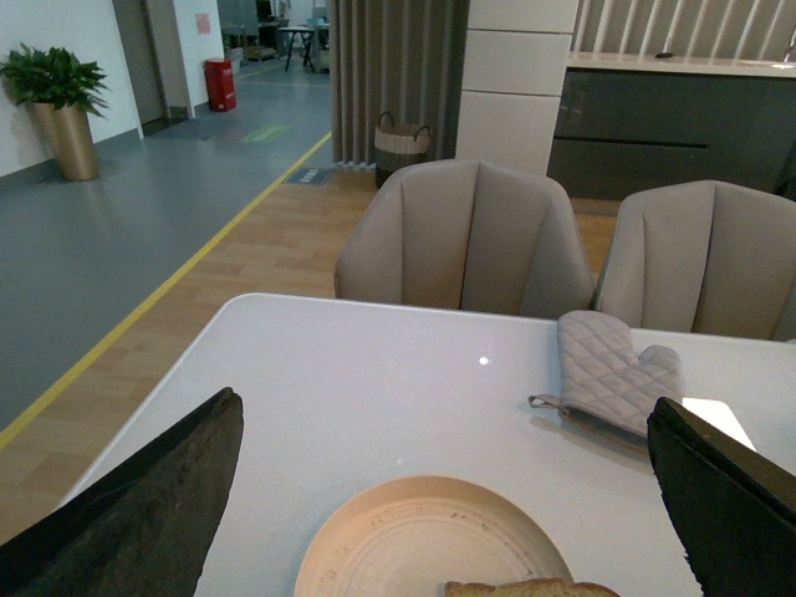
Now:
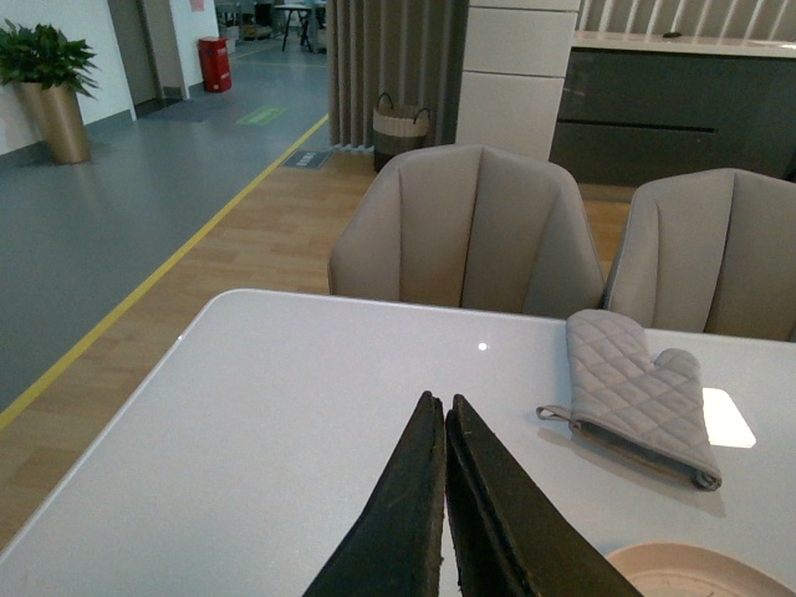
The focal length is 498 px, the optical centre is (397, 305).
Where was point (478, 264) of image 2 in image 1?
[475, 270]
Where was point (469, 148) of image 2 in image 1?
[466, 163]
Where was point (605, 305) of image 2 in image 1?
[594, 307]
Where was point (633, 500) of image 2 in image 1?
[617, 478]
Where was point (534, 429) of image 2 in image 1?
[526, 417]
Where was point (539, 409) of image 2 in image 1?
[531, 398]
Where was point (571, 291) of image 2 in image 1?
[563, 295]
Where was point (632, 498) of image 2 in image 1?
[616, 476]
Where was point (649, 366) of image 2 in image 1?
[634, 360]
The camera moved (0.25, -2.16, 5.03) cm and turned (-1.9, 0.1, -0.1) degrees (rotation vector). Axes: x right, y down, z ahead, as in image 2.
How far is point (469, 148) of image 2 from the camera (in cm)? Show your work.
In image 1: (466, 163)
Lens distortion: small
Corrected for the turn = (466, 163) rotated by (1.9, -0.1, 0.1) degrees = (466, 145)
Shift in x = 466 − 469 = -3 px, too small to triangulate
Estimated depth ≈ 81.2 cm
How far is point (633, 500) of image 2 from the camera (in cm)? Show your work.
In image 1: (617, 478)
Lens distortion: small
Corrected for the turn = (617, 478) rotated by (1.9, -0.1, 0.1) degrees = (613, 460)
Shift in y = 460 − 500 = -40 px
Pixels from centre = 460 − 305 = 155 px
Depth = (focal length × move down − pixels from centre × move ahead) ÷ shift = (498 × (-2.16) − 155 × 5.03) ÷ (-40) = (-1075.68 − 779.65) ÷ (-40) = -1855.33 ÷ (-40) = 46.4 cm
